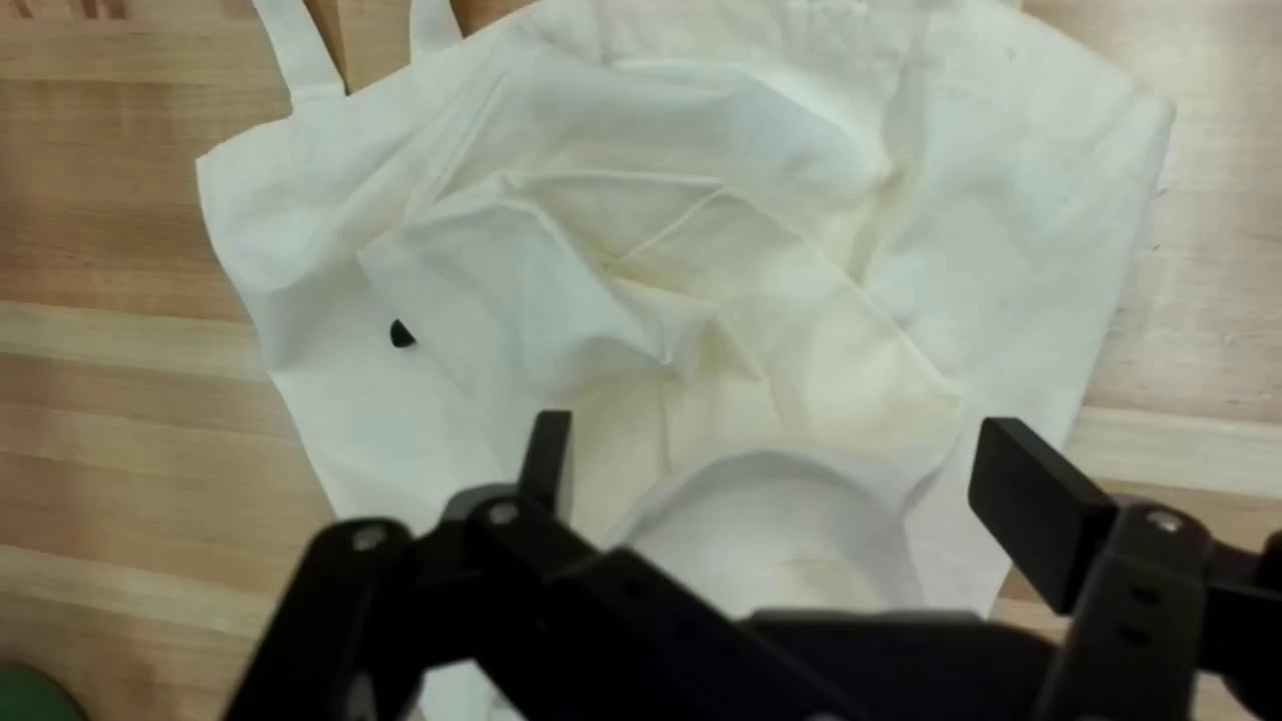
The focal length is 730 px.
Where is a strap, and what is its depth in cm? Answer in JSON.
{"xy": [313, 81], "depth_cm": 30.9}
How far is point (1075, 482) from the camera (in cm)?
12.8
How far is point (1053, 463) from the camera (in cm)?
13.5
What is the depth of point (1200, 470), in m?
0.26
